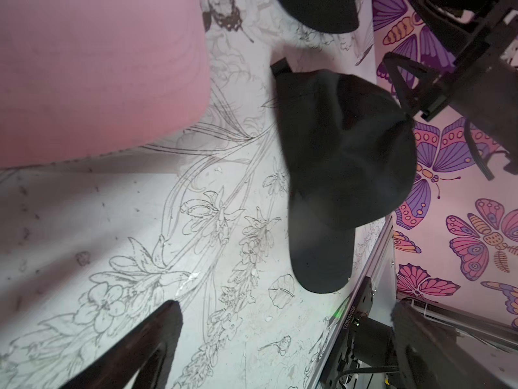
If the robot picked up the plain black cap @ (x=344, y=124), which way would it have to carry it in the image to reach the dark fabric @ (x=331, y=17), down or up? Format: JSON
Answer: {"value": "up"}
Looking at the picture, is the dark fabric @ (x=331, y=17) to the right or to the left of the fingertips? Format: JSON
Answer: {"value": "right"}
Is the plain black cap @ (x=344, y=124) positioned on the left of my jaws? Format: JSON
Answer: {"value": false}
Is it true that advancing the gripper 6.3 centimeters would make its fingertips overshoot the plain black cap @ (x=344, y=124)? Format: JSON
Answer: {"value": false}
